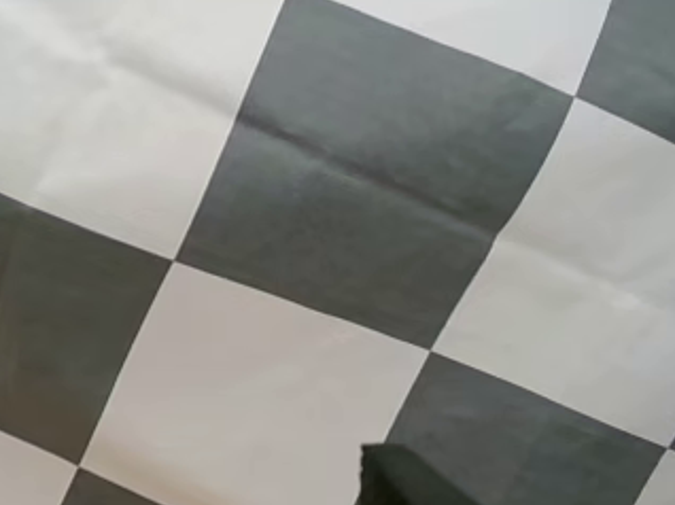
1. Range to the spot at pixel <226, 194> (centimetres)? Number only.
41.4
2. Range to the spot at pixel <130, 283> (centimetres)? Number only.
42.0
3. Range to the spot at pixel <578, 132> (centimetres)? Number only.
45.3
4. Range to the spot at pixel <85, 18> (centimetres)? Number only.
39.2
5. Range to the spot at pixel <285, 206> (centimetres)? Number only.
42.4
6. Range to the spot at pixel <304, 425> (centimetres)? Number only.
47.2
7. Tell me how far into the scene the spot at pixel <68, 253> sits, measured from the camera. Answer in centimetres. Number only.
40.8
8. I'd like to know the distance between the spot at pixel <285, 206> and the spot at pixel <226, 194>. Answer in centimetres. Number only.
3.2
